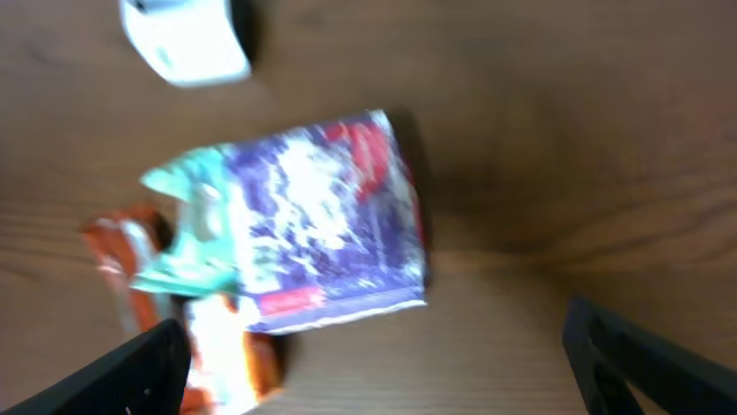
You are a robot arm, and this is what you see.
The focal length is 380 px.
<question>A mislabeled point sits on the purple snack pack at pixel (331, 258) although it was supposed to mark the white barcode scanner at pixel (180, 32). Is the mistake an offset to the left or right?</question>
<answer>right</answer>
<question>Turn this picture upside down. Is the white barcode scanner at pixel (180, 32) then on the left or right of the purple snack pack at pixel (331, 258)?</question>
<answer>right</answer>
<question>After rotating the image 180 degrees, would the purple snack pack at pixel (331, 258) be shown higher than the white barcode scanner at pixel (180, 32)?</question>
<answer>yes</answer>
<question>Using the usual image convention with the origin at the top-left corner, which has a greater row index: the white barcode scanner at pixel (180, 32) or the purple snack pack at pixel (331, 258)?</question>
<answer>the purple snack pack</answer>
